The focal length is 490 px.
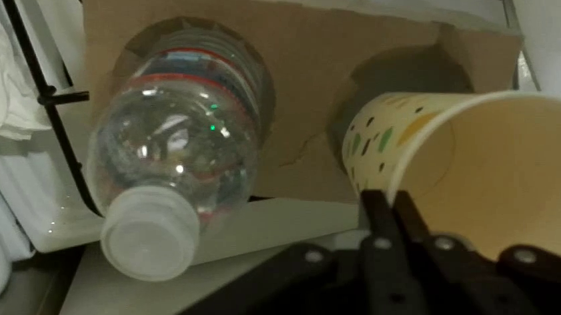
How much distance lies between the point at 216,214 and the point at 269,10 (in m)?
0.11

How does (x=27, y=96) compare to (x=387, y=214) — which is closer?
(x=387, y=214)

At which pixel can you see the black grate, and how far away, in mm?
(53,100), 328 mm

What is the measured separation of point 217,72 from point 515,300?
0.459ft

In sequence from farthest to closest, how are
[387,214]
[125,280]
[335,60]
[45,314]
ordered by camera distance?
1. [45,314]
2. [125,280]
3. [335,60]
4. [387,214]

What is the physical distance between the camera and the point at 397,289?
3.88 inches

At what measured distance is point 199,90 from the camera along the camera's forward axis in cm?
17.6

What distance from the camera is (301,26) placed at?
235 millimetres

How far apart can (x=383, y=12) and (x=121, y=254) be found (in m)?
0.17

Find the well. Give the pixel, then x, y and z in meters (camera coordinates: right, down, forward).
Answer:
(413,74), at (0.068, -0.042, 0.251)

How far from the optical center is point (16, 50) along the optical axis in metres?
0.35

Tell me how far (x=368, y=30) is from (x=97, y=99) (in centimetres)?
13.7

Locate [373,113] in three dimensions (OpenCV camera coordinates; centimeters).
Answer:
(4.4, -2.1, 22.9)

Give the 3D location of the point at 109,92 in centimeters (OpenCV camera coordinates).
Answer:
(-8.4, -3.2, 24.4)

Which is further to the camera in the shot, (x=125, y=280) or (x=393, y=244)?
(x=125, y=280)

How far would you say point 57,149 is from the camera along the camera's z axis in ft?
1.29

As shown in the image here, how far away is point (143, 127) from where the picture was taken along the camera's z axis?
16.0 centimetres

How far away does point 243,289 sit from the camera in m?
0.11

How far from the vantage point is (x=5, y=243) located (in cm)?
41.2
